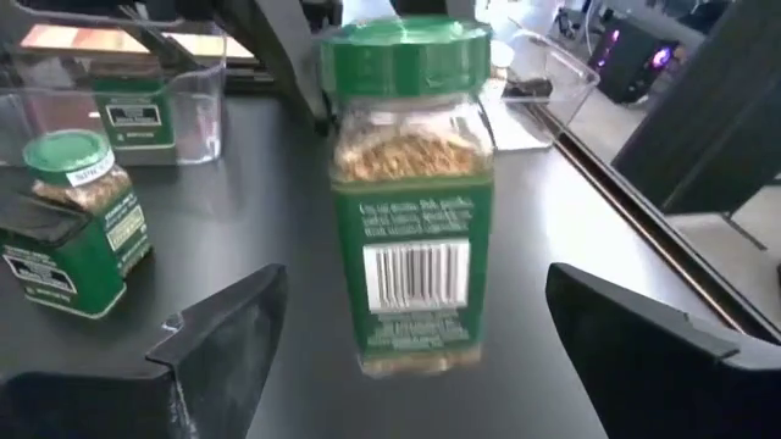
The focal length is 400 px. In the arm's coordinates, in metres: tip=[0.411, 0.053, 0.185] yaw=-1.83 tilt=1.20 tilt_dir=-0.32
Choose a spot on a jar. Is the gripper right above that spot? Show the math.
Jar: pixel (409, 183)
Spot straight below the gripper: (426, 284)
Gap right in the image ≈ -0.009 m
Gap up in the image ≈ 0.008 m
Image right, in the arm's axes = (cos(yaw), sin(yaw)) = (cos(-1.83), sin(-1.83)) = (-0.256, -0.967)
Image up, in the arm's axes = (-sin(yaw), cos(yaw)) = (0.967, -0.256)
Move = gap right × image right + gap up × image up = -0.009 × (-0.256, -0.967) + 0.008 × (0.967, -0.256) = (0.010, 0.007) m
Target = tip + move = (0.411, 0.053) + (0.010, 0.007) = (0.421, 0.060) m
Length of the move = √(0.010² + 0.007²) = 0.012 m
Lined up (within 0.02 m)? 0.012 < 0.02, so yes
